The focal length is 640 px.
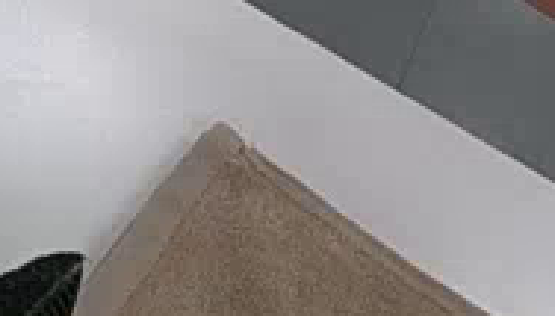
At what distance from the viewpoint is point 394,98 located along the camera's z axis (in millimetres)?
362

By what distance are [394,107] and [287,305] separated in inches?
5.29

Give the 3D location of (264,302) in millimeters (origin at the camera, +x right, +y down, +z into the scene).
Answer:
(-5, 60, 279)

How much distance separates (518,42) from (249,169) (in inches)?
66.75

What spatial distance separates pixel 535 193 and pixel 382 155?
0.316 ft

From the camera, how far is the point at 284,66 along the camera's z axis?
1.149 feet

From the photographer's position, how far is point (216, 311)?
0.271m

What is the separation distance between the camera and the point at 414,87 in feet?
5.124

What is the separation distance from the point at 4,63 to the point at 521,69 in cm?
166.7

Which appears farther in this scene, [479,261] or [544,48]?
[544,48]

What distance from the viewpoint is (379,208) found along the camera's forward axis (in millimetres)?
326

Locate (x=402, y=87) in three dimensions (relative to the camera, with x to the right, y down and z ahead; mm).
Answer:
(311, -175, 1549)

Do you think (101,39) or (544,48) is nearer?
(101,39)

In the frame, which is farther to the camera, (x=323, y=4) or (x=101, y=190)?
(x=323, y=4)

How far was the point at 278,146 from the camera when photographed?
1.070ft

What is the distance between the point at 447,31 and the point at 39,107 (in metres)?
1.576

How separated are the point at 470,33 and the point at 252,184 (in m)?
1.594

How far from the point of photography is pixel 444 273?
0.319 meters

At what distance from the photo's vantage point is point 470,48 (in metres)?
1.717

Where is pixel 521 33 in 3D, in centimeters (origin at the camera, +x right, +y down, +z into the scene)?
(73.0, -37.0, 183.1)

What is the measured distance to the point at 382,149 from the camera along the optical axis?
1.128ft
